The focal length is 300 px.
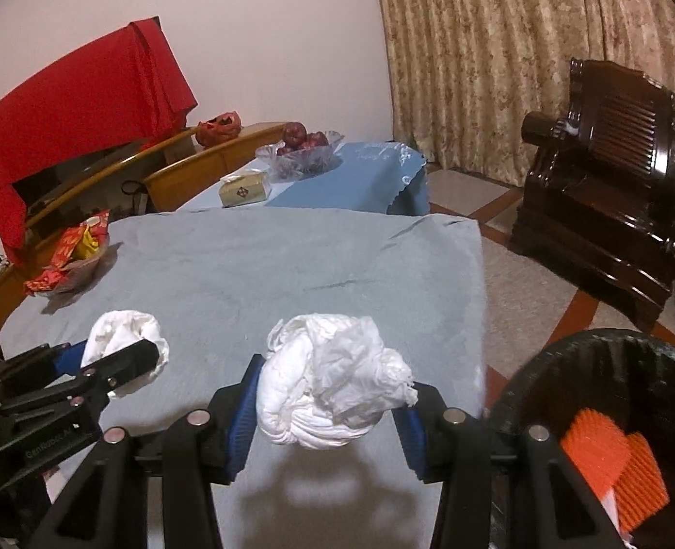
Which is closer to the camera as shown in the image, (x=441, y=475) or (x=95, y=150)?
(x=441, y=475)

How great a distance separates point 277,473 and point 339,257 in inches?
12.19

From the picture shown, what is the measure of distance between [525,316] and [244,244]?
942 millimetres

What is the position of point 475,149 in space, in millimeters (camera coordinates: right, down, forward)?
(1037, -931, 1917)

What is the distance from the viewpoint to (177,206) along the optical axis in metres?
1.255

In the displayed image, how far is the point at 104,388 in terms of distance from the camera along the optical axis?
4.00 inches

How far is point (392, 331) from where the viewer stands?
315 mm

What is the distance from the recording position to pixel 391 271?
1.308 feet

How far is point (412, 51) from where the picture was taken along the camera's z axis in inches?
71.79

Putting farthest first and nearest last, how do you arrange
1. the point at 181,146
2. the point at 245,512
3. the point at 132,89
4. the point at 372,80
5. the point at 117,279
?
the point at 372,80
the point at 181,146
the point at 132,89
the point at 117,279
the point at 245,512

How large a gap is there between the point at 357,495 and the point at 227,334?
24.9 centimetres

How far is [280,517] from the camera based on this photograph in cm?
17.2

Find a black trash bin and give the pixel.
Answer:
(617, 355)

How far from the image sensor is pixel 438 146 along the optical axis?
2.162 metres

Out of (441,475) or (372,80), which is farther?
(372,80)

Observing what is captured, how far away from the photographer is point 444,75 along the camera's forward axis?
1751 millimetres

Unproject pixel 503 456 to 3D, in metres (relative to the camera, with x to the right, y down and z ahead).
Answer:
(0.046, 0.049, 0.061)

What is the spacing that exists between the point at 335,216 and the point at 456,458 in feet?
1.694
